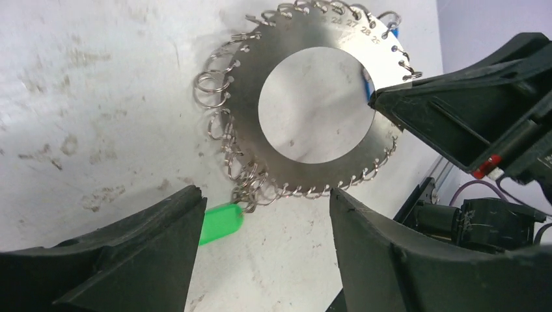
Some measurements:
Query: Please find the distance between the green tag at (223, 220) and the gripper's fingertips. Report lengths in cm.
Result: I estimate 7.1 centimeters.
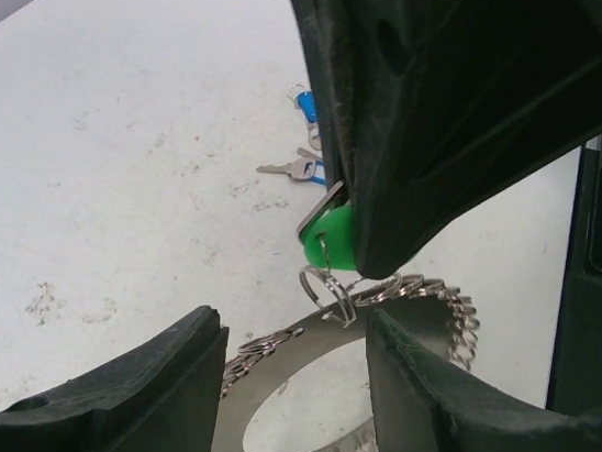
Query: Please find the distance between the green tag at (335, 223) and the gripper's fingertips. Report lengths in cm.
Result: I estimate 3.8 centimeters.
